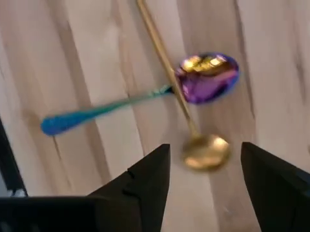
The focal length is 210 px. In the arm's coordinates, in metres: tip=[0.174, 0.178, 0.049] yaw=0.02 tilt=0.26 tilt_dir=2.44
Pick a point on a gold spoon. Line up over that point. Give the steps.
Gold spoon: at (203, 152)
Spot straight below the gripper: (214, 124)
Error right in the image: about -0.008 m
Error up in the image: about -0.024 m
Image right, in the arm's axes = (cos(yaw), sin(yaw)) = (cos(0.02), sin(0.02)) = (1.000, 0.020)
Image up, in the arm's axes = (-sin(yaw), cos(yaw)) = (-0.020, 1.000)
Move = error right * image right + error up * image up = -0.008 * (1.000, 0.020) + (-0.024) * (-0.020, 1.000) = (-0.008, -0.024) m
Target = tip + move = (0.174, 0.178) + (-0.008, -0.024) = (0.166, 0.154) m
Length of the move = sqrt((-0.008)^2 + (-0.024)^2) = 0.025 m
Lined up before moving (within 0.02 m)? 0.025 >= 0.02, so no
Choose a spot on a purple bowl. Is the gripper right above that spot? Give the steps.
Purple bowl: at (208, 78)
Spot straight below the gripper: (214, 124)
Error right in the image: about -0.004 m
Error up in the image: about 0.037 m
Image right, in the arm's axes = (cos(yaw), sin(yaw)) = (cos(0.02), sin(0.02)) = (1.000, 0.020)
Image up, in the arm's axes = (-sin(yaw), cos(yaw)) = (-0.020, 1.000)
Move = error right * image right + error up * image up = -0.004 * (1.000, 0.020) + 0.037 * (-0.020, 1.000) = (-0.005, 0.037) m
Target = tip + move = (0.174, 0.178) + (-0.005, 0.037) = (0.169, 0.215) m
Length of the move = sqrt((-0.005)^2 + 0.037^2) = 0.037 m
Lined up (within 0.02 m)? 0.037 >= 0.02, so no
